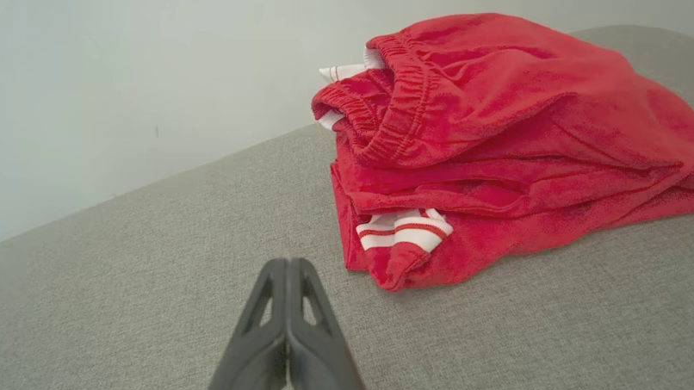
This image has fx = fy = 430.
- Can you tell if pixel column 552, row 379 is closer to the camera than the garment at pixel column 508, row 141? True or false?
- True.
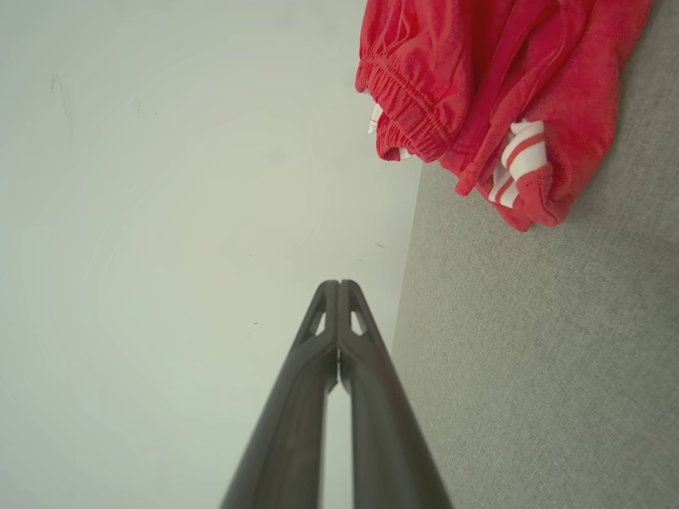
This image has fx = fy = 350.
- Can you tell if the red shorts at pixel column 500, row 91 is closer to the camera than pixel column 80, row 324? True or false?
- True.
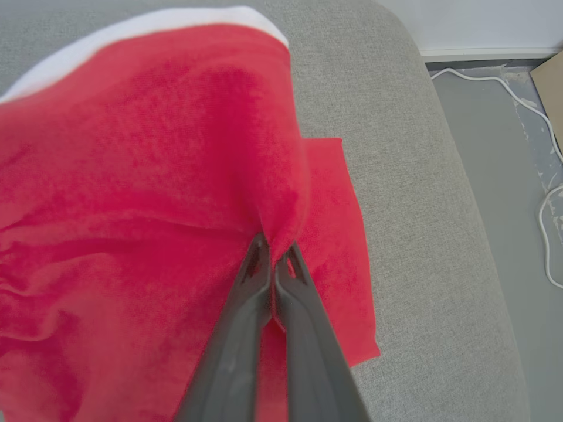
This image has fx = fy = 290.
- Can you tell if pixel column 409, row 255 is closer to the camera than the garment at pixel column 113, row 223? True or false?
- False.
